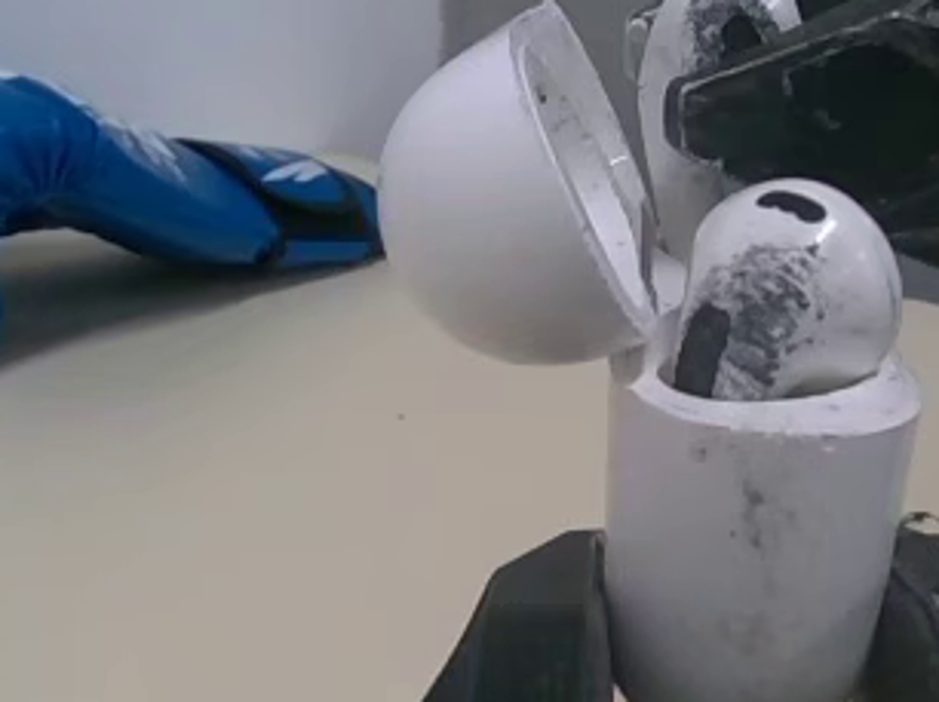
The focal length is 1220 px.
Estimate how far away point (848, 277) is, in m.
0.073
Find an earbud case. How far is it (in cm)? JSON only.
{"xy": [762, 528], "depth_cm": 7.3}
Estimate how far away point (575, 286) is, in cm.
7.6
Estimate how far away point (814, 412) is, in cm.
7.2
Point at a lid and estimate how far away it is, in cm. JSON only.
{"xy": [510, 191], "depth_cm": 7.4}
